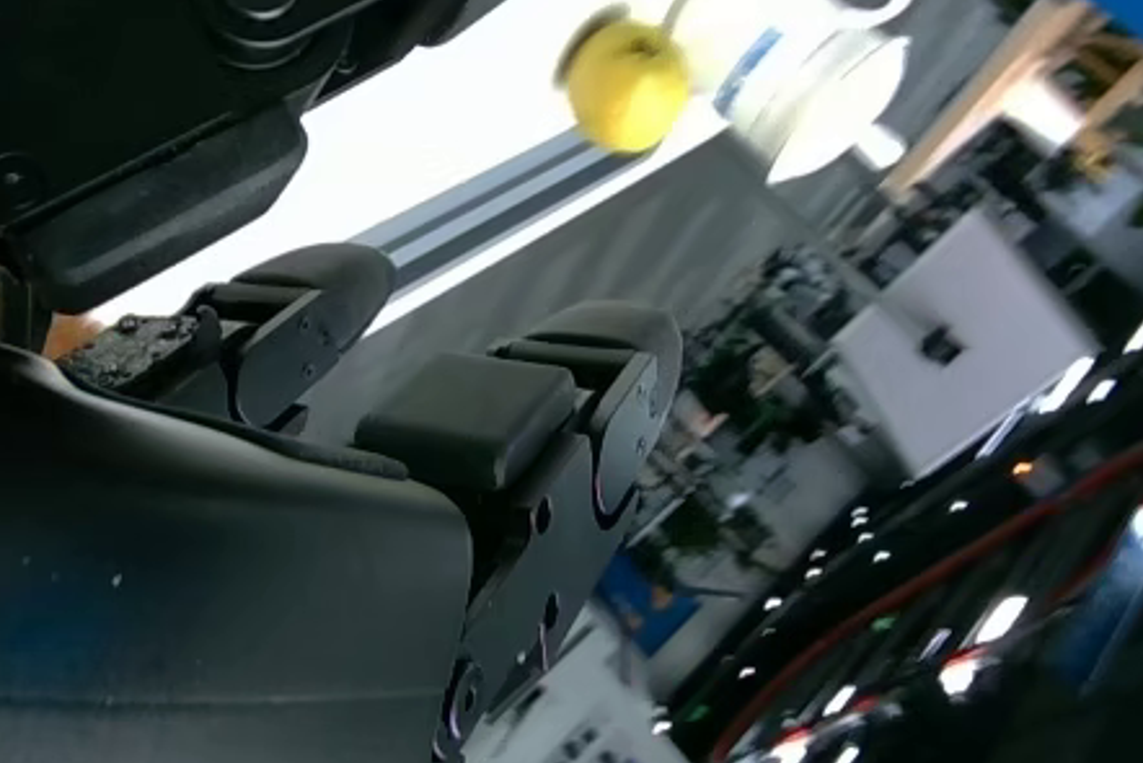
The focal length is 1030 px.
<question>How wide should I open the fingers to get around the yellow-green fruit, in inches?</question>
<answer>2.2</answer>
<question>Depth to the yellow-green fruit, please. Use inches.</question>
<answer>18.5</answer>
